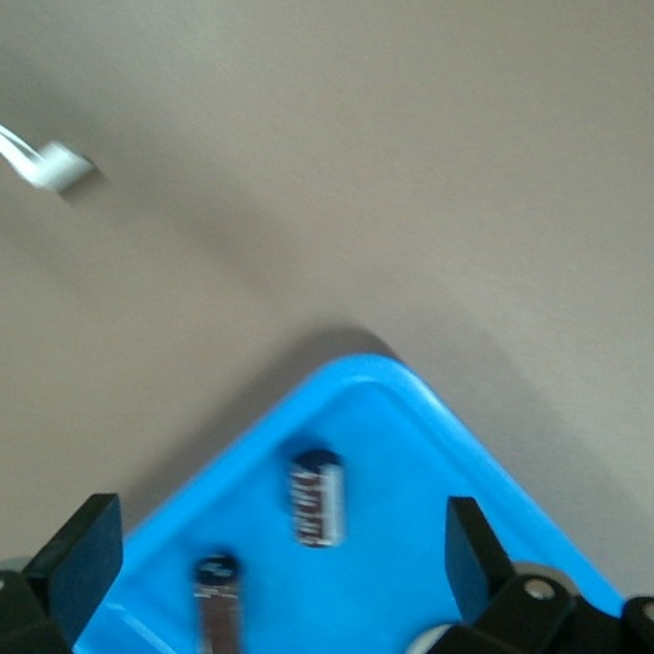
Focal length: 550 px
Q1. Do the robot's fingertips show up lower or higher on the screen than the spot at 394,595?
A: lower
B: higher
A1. B: higher

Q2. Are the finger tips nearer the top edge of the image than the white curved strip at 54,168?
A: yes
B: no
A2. B: no

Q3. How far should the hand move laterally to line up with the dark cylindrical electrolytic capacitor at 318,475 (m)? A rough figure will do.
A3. right: 0.01 m

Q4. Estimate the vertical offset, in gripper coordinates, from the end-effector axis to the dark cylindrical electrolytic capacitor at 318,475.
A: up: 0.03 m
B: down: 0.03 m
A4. B: down: 0.03 m

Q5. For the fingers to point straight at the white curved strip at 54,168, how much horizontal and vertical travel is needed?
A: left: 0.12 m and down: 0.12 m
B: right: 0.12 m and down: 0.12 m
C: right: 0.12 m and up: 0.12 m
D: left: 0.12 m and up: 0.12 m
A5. D: left: 0.12 m and up: 0.12 m

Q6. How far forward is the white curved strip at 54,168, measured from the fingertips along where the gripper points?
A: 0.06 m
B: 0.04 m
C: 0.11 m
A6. C: 0.11 m

